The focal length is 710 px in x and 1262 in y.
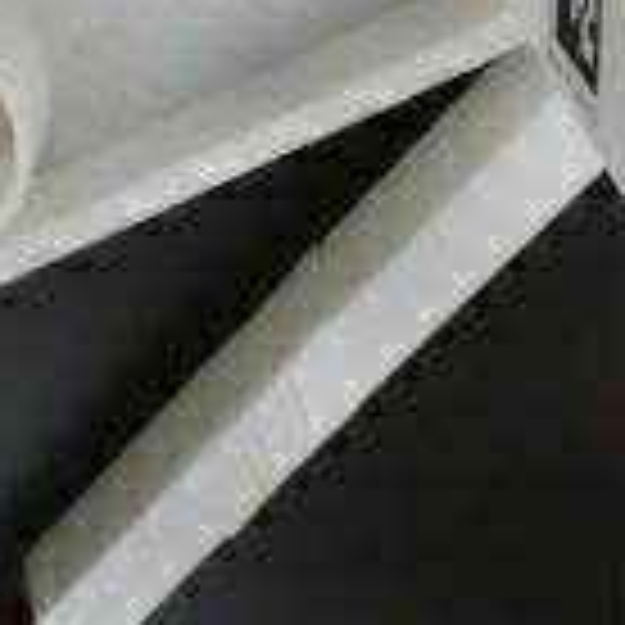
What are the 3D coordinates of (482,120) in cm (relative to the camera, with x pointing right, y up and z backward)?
(5.1, 3.3, -21.6)

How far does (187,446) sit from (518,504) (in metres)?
0.132

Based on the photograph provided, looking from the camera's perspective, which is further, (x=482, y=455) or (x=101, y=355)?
(x=482, y=455)

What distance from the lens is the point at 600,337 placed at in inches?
10.52

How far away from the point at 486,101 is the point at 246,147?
7.3cm

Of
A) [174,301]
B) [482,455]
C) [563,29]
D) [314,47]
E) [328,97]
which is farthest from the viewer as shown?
[482,455]

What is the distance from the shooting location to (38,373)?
9.86 inches

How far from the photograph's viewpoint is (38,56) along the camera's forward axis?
0.693 ft

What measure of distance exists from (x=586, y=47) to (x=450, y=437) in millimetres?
144

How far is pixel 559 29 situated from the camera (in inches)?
6.04

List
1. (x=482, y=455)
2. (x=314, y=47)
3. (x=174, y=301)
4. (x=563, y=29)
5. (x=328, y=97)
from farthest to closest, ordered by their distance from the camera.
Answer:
(x=482, y=455) → (x=174, y=301) → (x=314, y=47) → (x=328, y=97) → (x=563, y=29)

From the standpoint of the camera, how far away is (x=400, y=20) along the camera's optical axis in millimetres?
217

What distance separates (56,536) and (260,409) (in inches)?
3.47

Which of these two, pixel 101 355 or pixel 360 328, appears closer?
pixel 360 328

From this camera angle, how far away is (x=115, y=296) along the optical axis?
0.245 metres

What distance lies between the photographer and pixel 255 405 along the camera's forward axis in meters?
0.230

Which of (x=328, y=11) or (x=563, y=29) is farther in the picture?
(x=328, y=11)

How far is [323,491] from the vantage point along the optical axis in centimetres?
27.6

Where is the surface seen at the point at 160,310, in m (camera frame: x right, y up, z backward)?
(-0.053, 0.000, -0.248)

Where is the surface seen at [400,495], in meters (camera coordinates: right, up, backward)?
(0.034, -0.039, -0.280)

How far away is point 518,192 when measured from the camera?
0.216 m

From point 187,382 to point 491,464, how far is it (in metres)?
0.117

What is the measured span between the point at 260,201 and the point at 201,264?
24 mm
